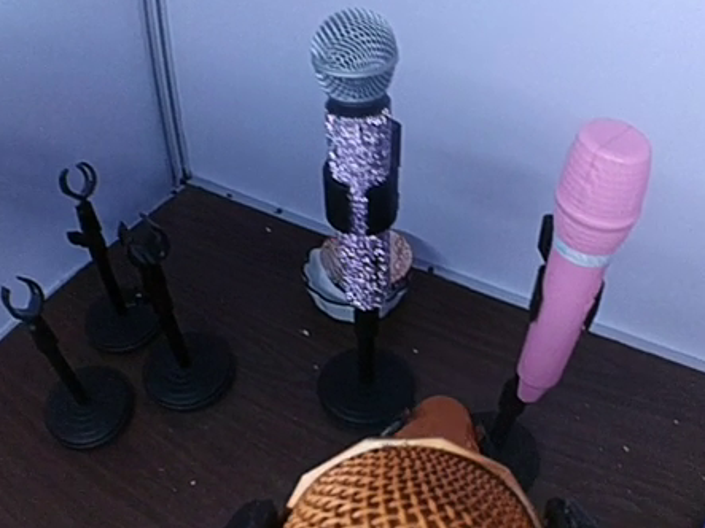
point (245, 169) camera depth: 87.5 centimetres
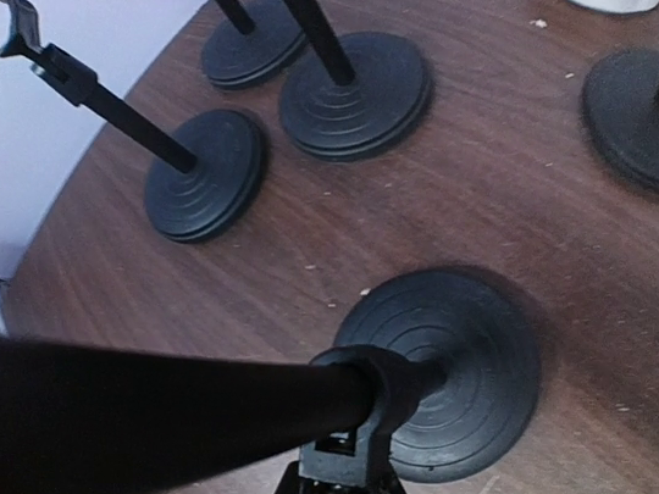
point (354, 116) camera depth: 25.8 centimetres
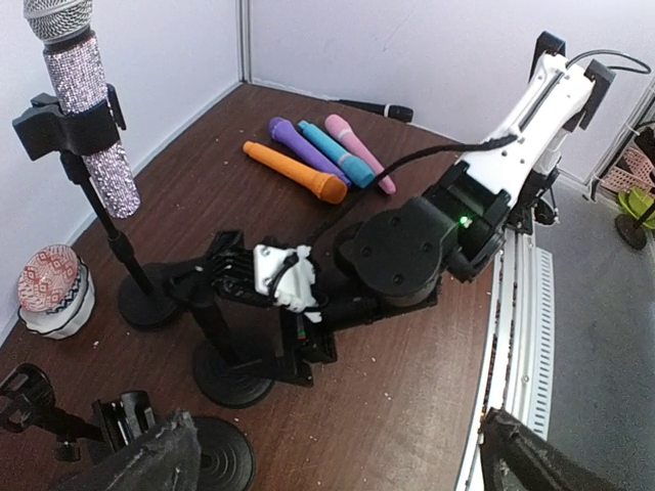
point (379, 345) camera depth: 46.0 centimetres
